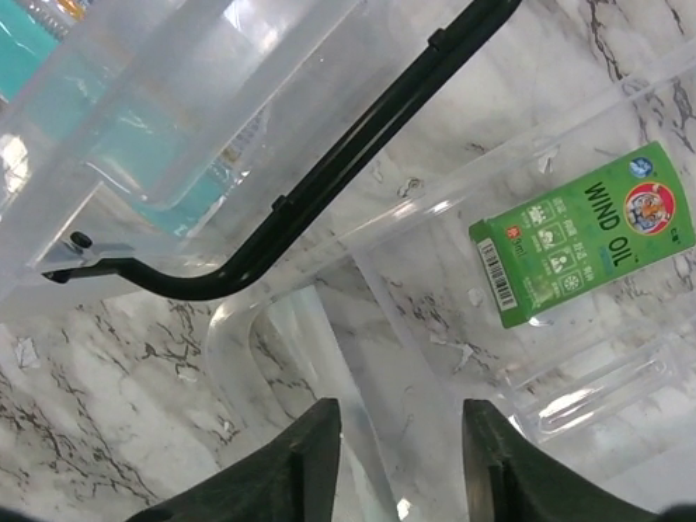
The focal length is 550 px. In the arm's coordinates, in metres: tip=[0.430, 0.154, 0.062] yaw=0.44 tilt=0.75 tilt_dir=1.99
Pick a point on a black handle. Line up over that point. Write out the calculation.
Black handle: at (456, 42)
Going straight down, the gripper lands at: (402, 375)
Error right in the image ≈ 0.013 m
Error up in the image ≈ 0.084 m
Image right, in the arm's axes = (cos(yaw), sin(yaw)) = (cos(0.44), sin(0.44)) = (0.905, 0.426)
Image up, in the arm's axes = (-sin(yaw), cos(yaw)) = (-0.426, 0.905)
Move = error right * image right + error up * image up = 0.013 * (0.905, 0.426) + 0.084 * (-0.426, 0.905) = (-0.024, 0.082) m
New position = tip + move = (0.430, 0.154) + (-0.024, 0.082) = (0.406, 0.236) m
Length of the move = sqrt((-0.024)^2 + 0.082^2) = 0.085 m
Lined up to begin with (within 0.02 m)? 0.085 >= 0.02, so no
